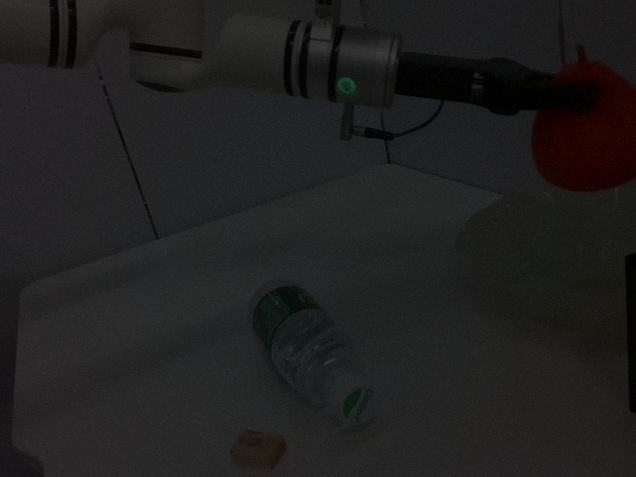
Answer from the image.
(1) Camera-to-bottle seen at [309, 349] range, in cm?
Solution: approximately 44.3 centimetres
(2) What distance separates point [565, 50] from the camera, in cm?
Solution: approximately 60.6 centimetres
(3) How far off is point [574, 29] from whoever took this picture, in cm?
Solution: approximately 58.7 centimetres
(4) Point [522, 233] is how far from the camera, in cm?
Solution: approximately 58.9 centimetres
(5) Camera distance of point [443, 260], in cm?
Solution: approximately 64.1 centimetres
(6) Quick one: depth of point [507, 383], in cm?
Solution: approximately 43.7 centimetres
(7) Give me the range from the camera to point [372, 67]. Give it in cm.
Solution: approximately 43.3 centimetres
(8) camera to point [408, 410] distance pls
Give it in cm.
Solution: approximately 43.1 centimetres
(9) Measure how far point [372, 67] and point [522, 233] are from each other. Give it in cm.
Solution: approximately 25.1 centimetres
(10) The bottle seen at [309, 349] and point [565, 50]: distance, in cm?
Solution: approximately 40.4 centimetres
